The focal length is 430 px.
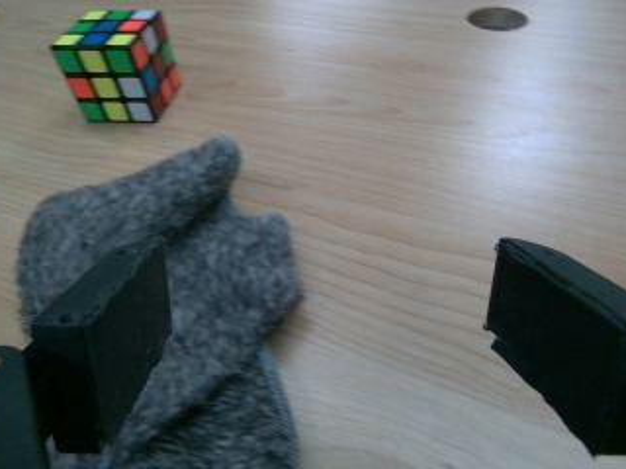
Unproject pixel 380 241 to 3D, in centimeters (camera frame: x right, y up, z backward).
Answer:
(3.4, -0.3, -21.6)

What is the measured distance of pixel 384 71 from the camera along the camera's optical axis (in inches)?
12.80

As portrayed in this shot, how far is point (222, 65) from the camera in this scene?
346 millimetres

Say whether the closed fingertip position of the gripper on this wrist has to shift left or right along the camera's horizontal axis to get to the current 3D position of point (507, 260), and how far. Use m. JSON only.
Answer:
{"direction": "right", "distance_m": 0.036}

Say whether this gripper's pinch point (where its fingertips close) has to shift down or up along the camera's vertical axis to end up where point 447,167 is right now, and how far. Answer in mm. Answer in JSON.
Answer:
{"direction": "up", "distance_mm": 46}

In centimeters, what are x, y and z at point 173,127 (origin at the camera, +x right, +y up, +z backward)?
(-9.7, 7.4, -29.1)

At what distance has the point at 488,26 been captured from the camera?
1.196 feet

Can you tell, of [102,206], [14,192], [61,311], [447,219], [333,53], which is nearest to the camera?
[61,311]

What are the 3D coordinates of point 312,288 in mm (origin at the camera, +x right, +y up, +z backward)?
(-1, -25, -199)

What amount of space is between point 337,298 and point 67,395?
14.1 centimetres

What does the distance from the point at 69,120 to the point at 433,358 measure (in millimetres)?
297

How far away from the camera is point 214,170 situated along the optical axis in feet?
0.715

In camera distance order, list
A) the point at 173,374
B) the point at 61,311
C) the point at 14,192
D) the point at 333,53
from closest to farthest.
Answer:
the point at 61,311, the point at 173,374, the point at 14,192, the point at 333,53

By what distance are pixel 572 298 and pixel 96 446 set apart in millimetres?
81

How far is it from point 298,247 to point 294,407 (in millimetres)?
80

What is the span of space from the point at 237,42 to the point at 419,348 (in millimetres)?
313

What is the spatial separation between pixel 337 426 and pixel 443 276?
0.084 m

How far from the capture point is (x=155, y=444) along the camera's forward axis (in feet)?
0.487

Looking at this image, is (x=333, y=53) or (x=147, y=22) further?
(x=333, y=53)

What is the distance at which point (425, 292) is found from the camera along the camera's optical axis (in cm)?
19.5

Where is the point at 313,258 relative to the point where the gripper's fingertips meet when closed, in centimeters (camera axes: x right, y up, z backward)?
(-0.4, -0.6, -9.8)

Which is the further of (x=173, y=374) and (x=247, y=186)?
(x=247, y=186)

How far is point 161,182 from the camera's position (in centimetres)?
20.6

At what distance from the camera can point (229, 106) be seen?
1.000ft

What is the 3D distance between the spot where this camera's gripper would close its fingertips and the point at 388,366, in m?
0.081

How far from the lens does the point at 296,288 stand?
0.623 feet

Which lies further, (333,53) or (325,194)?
(333,53)
